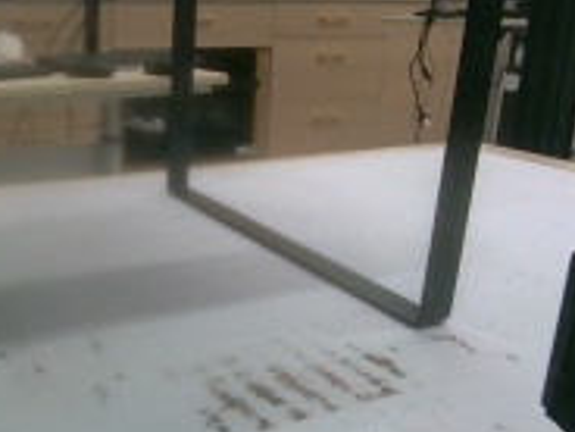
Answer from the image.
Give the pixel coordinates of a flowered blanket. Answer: I don't see any flowered blanket in this image.
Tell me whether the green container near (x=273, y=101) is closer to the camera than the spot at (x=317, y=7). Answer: No green container in view, so I can't say.
depth from camera for the spot at (x=323, y=176)
I need it in mm. Tell me briefly. Answer: Depth: 473 mm.
Can you estimate how far the spot at (x=289, y=236) is from the spot at (x=379, y=114) (mm)? Answer in a sentence. Answer: I get 2698 mm.
Check whether the camera can see a white desk. Answer: Yes.
